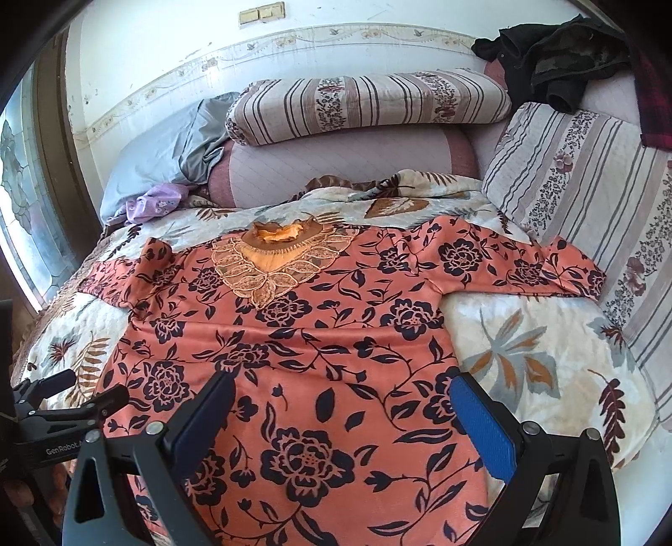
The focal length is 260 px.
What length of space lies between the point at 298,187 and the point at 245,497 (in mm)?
678

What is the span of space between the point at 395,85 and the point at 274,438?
0.718 metres

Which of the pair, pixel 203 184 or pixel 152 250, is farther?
pixel 203 184

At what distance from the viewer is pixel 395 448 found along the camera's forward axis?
0.625ft

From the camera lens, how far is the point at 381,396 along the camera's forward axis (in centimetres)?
23.2

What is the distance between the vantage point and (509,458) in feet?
0.179

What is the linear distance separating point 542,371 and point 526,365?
0.023 m

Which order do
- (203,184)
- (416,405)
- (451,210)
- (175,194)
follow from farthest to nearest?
1. (203,184)
2. (175,194)
3. (451,210)
4. (416,405)

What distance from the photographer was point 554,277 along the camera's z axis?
312mm

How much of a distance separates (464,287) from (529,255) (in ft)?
0.635

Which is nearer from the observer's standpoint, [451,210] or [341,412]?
[341,412]

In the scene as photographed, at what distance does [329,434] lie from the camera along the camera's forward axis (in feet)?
0.671

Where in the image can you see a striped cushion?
[588, 189]

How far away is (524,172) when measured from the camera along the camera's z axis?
432 mm

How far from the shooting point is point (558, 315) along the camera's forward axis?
27.5cm

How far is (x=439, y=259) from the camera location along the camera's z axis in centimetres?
37.7

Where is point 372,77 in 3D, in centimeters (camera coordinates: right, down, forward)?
(8.9, -60.9, 52.2)

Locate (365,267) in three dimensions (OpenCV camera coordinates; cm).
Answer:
(3.8, -4.3, 39.4)
